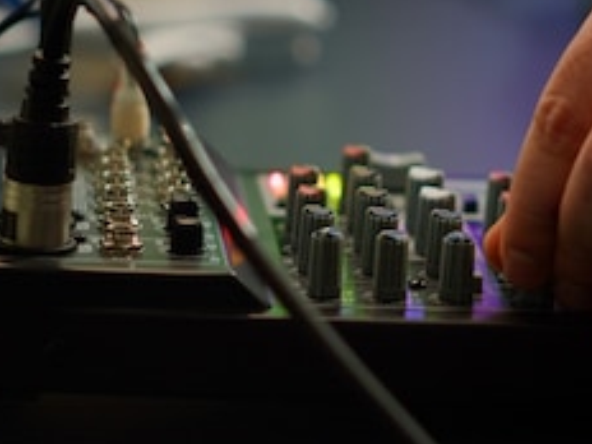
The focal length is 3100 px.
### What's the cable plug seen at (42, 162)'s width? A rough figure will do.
0.02 m

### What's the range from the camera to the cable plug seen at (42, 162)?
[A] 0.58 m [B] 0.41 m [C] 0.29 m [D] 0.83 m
D

